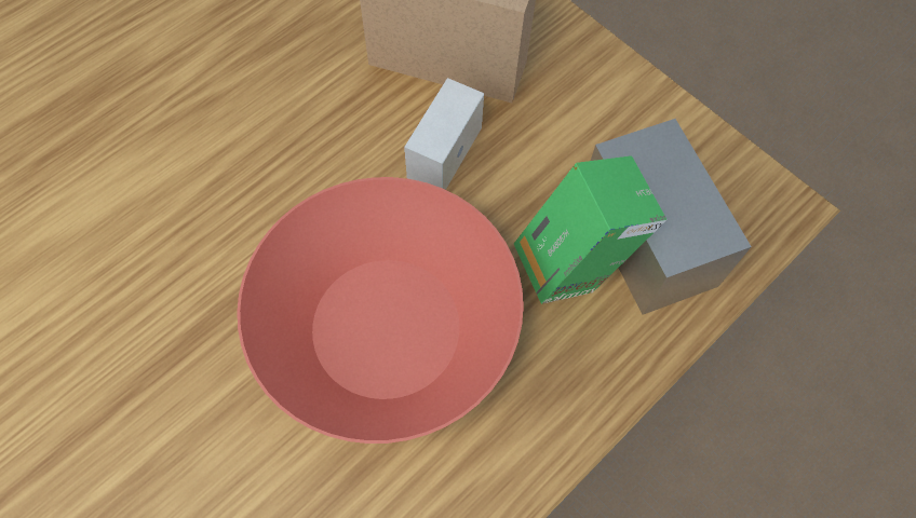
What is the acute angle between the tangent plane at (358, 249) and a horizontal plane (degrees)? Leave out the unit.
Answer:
50
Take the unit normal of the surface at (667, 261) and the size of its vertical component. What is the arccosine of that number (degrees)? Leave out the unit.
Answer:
0
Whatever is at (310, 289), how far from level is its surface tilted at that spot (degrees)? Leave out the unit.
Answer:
50
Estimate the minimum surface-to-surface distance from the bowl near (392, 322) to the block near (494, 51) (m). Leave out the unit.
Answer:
0.11
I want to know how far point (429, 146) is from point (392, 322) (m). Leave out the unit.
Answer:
0.12
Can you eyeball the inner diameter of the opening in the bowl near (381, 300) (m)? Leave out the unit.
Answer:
0.17
